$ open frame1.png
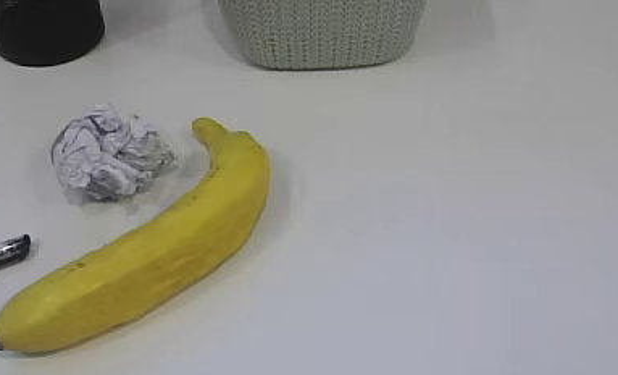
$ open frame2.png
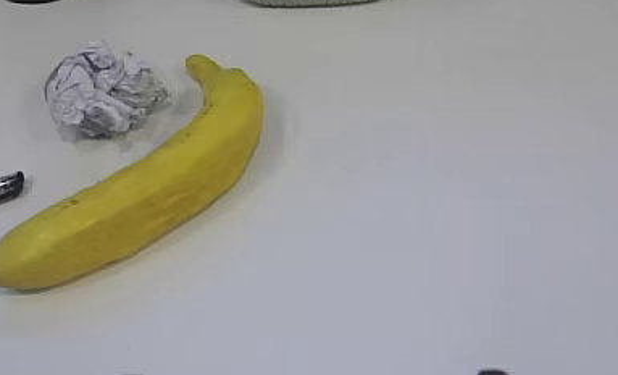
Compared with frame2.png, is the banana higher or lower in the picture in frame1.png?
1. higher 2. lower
2.
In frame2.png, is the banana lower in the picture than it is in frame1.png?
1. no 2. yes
1.
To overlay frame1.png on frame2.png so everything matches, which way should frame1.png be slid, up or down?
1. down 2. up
2.
